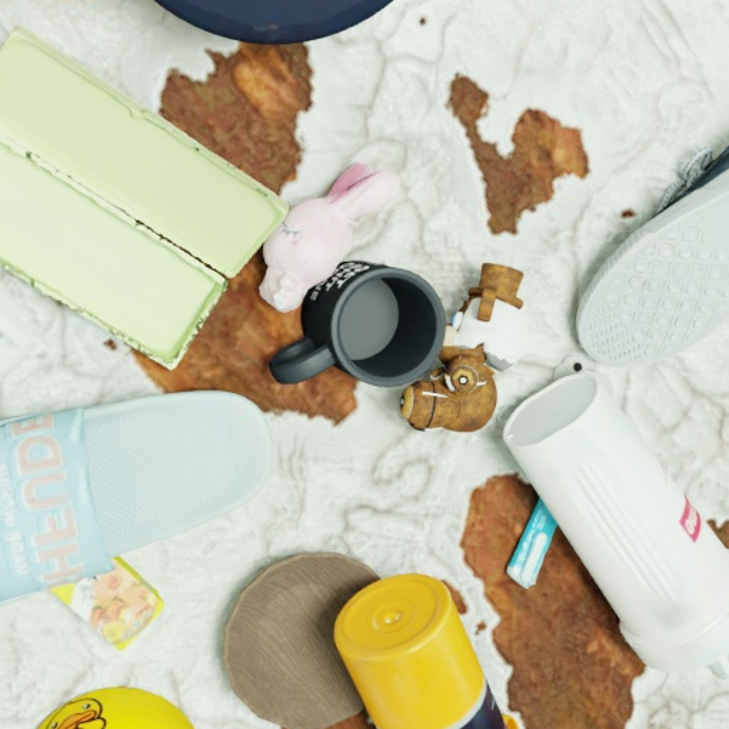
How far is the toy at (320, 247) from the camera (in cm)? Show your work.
Endpoints: (389, 171), (272, 307)
True span ≈ 10.9 cm
Span in pixels = √((389 − 272)² + (307 − 171)²) = 179 px
Focal length ≈ 1310 px
Depth = focal length × true span ÷ span in pixels = 1310 × 10.9 ÷ 179 = 79.8 cm
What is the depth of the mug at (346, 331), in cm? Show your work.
Endpoints: (270, 360), (437, 360)
True span ≈ 10.3 cm
Span in pixels = 437 − 270 = 167 px
Depth = focal length × true span ÷ span in pixels = 1310 × 10.3 ÷ 167 = 80.8 cm
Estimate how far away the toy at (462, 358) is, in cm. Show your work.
Endpoints: (520, 271), (420, 430)
True span ≈ 11.9 cm
Span in pixels = √((520 − 420)² + (430 − 271)²) = 188 px
Depth = focal length × true span ÷ span in pixels = 1310 × 11.9 ÷ 188 = 82.9 cm
